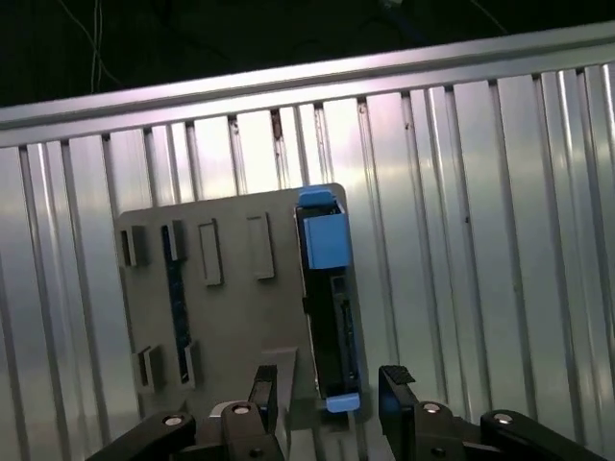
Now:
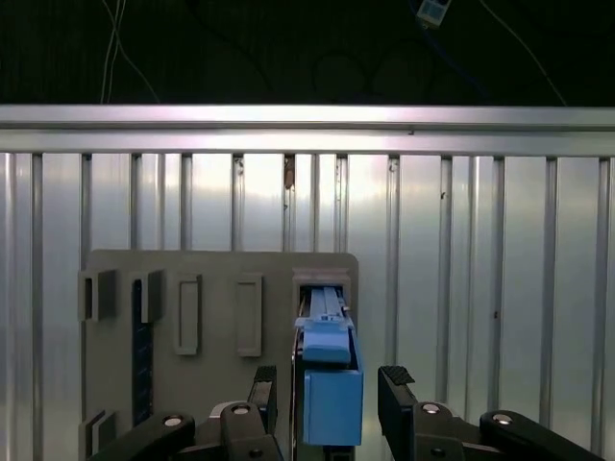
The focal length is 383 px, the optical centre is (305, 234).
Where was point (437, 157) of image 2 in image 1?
[397, 95]
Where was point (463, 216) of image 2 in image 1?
[427, 143]
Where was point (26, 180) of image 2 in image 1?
[57, 163]
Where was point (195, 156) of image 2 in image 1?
[196, 122]
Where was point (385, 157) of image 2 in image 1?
[354, 100]
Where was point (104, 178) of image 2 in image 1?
[122, 152]
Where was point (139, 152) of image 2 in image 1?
[149, 126]
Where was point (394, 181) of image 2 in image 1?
[365, 121]
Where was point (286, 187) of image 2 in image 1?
[276, 138]
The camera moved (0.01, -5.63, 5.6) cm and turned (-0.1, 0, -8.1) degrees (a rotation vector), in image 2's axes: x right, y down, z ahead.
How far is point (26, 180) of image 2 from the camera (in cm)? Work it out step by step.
Match in image 1: (57, 163)
Lens distortion: small
Corrected for the turn = (57, 163) rotated by (0.1, 0, 8.1) degrees = (69, 128)
Parallax in y = 128 − 180 = -52 px
Pixels from centre = 128 − 234 = -106 px
Depth = (focal length × move down − pixels from centre × move ahead) / parallax = (383 × (-5.63) − (-106) × 5.6) / (-52) = (-2156.29 − (-593.6)) / (-52) = -1562.69 / (-52) = 30.1 cm
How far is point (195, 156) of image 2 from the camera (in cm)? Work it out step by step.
Match in image 1: (196, 122)
Lens distortion: small
Corrected for the turn = (196, 122) rotated by (0.1, 0, 8.1) degrees = (213, 107)
Parallax in y = 107 − 156 = -49 px
Pixels from centre = 107 − 234 = -127 px
Depth = (focal length × move down − pixels from centre × move ahead) / parallax = (383 × (-5.63) − (-127) × 5.6) / (-49) = (-2156.29 − (-711.2)) / (-49) = -1445.09 / (-49) = 29.5 cm
